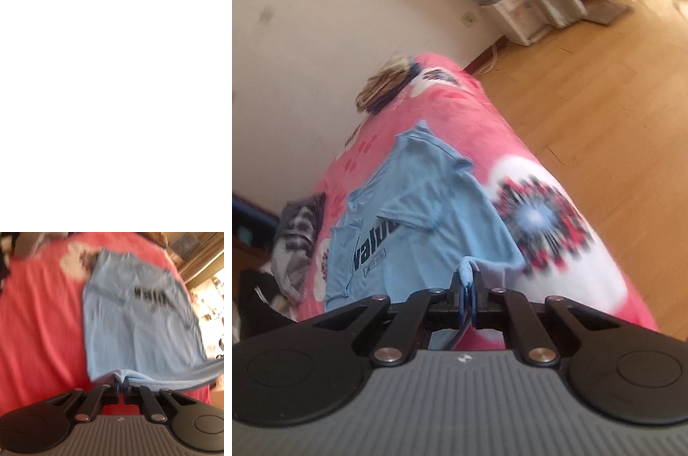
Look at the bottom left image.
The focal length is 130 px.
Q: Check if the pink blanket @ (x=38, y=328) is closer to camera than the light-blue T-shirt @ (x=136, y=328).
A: Yes
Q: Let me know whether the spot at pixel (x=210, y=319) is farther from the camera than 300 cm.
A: No
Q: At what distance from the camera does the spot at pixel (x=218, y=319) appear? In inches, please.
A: 79.0
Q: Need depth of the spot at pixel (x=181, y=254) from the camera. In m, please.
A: 1.205
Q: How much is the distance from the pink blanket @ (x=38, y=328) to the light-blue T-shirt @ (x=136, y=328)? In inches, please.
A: 9.4
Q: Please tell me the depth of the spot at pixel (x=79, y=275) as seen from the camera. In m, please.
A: 0.313
